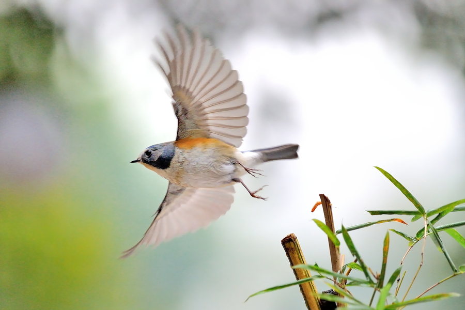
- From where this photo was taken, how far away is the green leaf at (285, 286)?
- I'd say 33.1 cm.
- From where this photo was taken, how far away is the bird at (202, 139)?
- I'd say 44.5 cm.
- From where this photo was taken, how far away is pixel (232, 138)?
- I'd say 44.9 cm.
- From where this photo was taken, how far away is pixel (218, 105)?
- I'd say 43.6 cm.
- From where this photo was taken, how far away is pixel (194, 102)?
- I'd say 43.6 cm.
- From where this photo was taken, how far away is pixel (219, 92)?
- I'd say 42.6 cm.
